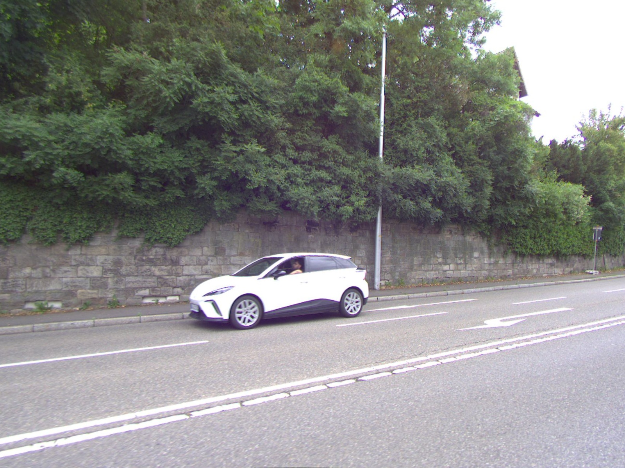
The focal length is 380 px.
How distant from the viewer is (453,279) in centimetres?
1667

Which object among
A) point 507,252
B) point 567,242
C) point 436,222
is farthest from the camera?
point 567,242

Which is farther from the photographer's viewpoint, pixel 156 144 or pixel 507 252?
pixel 507 252

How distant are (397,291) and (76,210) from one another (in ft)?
32.0

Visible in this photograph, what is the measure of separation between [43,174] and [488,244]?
1811cm

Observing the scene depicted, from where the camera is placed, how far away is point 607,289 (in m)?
13.6

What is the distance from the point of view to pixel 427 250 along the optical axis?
16358 mm

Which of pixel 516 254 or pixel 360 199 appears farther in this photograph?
pixel 516 254

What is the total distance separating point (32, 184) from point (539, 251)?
23.3 m

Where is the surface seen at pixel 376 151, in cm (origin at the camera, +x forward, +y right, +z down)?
(1387, 227, -284)

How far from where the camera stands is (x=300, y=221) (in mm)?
12910

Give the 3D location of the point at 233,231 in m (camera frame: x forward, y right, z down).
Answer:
(11.61, -2.41, -0.08)

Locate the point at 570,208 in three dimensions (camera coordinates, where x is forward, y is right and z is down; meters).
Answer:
(22.87, 15.00, -1.43)

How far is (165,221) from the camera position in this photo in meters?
10.4

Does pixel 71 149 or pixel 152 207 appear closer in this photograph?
pixel 71 149

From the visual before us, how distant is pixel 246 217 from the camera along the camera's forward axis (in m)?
11.9

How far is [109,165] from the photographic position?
938 centimetres

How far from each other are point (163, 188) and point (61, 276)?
317 cm

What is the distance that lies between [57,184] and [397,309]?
8.53m

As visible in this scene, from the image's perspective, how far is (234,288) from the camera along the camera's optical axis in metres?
8.04

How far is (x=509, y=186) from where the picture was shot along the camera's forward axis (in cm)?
1851

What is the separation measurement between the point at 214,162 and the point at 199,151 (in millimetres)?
485

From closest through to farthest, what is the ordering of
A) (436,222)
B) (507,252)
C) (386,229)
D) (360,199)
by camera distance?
1. (360,199)
2. (386,229)
3. (436,222)
4. (507,252)
